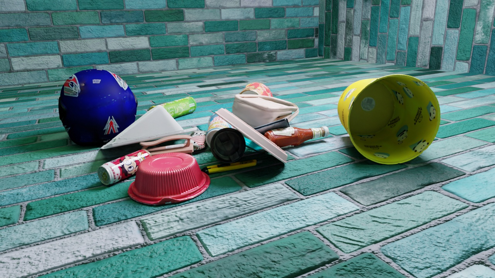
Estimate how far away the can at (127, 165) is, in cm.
90.4
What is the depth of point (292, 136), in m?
1.049
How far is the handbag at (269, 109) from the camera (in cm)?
123.7
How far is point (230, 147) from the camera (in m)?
0.918
